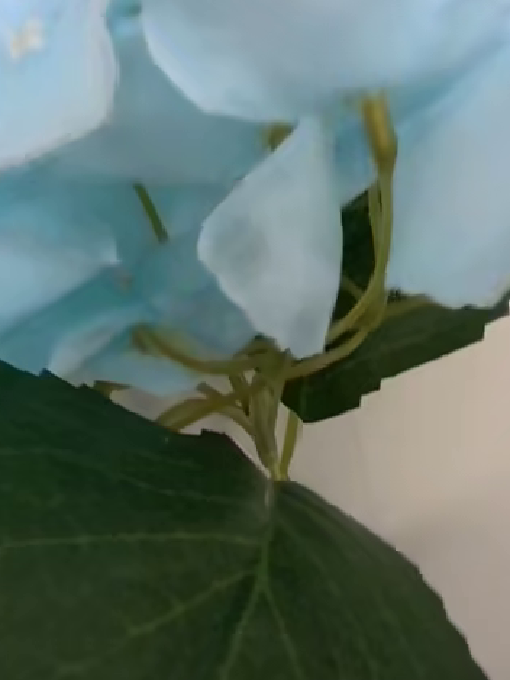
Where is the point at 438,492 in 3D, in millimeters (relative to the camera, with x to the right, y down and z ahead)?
(60, 50, 181)

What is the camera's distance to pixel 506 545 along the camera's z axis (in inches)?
7.89

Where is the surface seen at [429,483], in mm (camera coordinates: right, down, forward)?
(56, 46, 179)

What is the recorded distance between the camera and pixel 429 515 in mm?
182

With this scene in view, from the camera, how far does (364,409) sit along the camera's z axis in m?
0.163

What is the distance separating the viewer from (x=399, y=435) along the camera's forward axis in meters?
0.170

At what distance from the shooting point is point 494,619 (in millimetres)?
207

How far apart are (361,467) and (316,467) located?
0.016 metres

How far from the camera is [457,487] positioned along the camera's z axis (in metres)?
0.184

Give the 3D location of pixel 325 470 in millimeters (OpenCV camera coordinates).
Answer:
(20, 38, 162)

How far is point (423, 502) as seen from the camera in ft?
0.588

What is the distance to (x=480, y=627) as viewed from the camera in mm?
204

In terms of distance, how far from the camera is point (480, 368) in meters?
0.178
